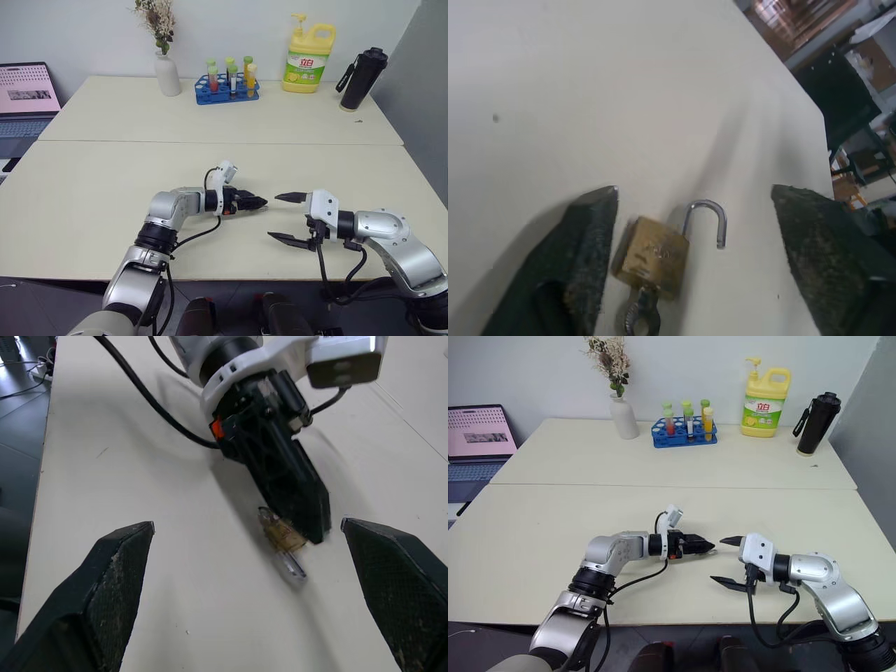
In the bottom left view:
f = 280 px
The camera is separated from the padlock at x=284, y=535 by 19.5 cm.
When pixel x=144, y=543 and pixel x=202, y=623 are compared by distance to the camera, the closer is pixel x=144, y=543.
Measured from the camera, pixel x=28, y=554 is 16.5 cm away.
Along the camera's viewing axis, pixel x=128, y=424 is 24.9 cm out.
